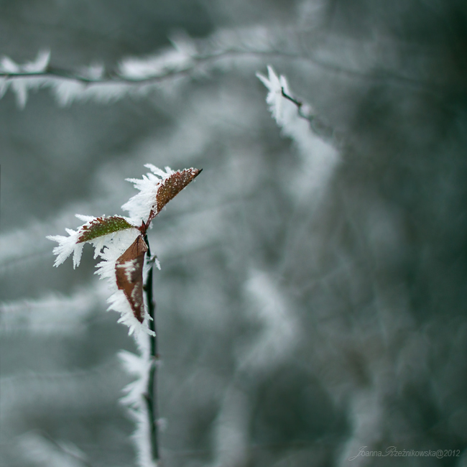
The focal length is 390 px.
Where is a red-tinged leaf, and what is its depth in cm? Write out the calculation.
Position in the image: (132, 276)
Opposite edges: (136, 238), (138, 320)
Apparent size = √((138 − 136)² + (320 − 238)²) = 82 px
Real size ≈ 3.0 cm
Distance from the camera = focal length × real size ÷ apparent size = 390 × 3.0 ÷ 82 = 14.3 cm
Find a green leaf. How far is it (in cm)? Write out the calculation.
Position in the image: (103, 227)
Opposite edges: (78, 237), (127, 221)
Apparent size = √((127 − 78)² + (237 − 221)²) = 52 px
Real size ≈ 1.9 cm
Distance from the camera = focal length × real size ÷ apparent size = 390 × 1.9 ÷ 52 = 14.2 cm
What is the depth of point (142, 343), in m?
0.196
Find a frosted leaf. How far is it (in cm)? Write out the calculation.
Position in the image: (88, 236)
Opposite edges: (53, 253), (125, 219)
Apparent size = √((125 − 53)² + (253 − 219)²) = 80 px
Real size ≈ 3.0 cm
Distance from the camera = focal length × real size ÷ apparent size = 390 × 3.0 ÷ 80 = 14.6 cm
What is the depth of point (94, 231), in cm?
14.8
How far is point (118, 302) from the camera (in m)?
0.150
